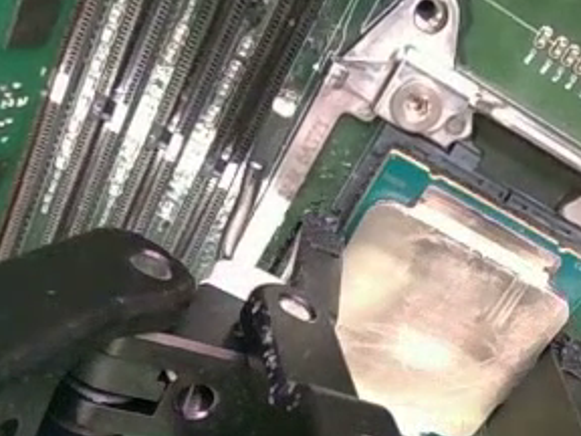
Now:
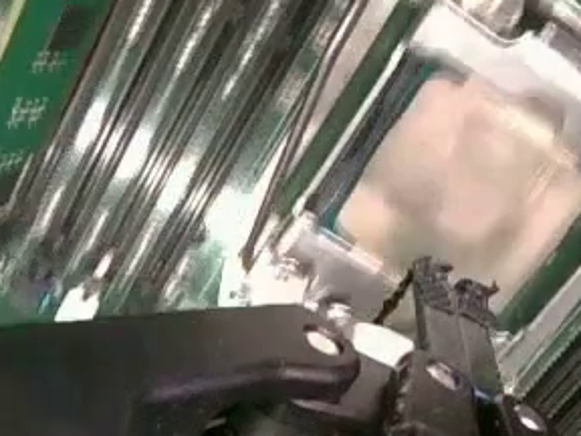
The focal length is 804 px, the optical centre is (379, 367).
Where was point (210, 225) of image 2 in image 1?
hidden
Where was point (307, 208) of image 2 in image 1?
hidden
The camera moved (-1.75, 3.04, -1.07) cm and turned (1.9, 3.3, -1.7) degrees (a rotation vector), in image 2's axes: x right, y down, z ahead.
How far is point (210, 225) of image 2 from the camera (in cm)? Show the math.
Match in image 1: hidden, so can't triangulate
Estimated depth ~ 17.2 cm
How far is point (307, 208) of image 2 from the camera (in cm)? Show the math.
Match in image 1: hidden, so can't triangulate
Estimated depth ~ 16.8 cm
